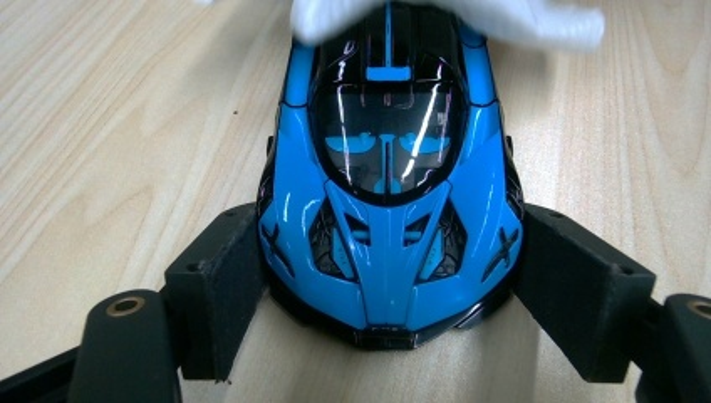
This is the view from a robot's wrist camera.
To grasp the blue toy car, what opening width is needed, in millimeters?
61 millimeters
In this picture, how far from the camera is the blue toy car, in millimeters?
Its depth is about 83 millimeters.
